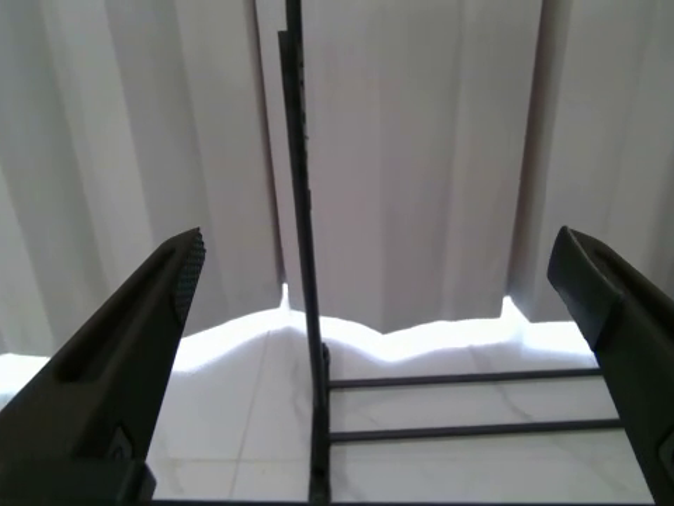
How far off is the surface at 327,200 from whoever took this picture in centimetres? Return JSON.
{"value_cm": 108.0}
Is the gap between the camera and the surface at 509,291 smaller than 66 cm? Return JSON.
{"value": false}
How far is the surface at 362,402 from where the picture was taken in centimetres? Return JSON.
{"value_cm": 100.9}
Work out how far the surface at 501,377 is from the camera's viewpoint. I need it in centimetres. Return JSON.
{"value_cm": 105.0}
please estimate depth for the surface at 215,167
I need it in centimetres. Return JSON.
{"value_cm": 104.1}
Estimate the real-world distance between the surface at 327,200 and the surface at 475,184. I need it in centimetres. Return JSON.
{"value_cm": 34.1}
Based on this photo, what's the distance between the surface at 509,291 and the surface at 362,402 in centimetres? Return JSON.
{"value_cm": 50.5}
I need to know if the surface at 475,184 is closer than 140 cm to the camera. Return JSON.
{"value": true}
